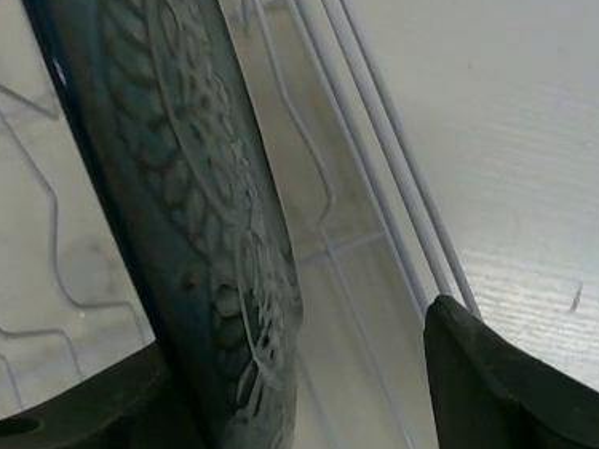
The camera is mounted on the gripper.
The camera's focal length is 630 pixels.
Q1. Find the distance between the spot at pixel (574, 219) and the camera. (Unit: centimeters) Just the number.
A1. 28.7

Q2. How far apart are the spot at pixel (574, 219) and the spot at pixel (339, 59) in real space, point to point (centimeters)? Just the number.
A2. 13.4

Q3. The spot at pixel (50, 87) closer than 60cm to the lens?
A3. yes

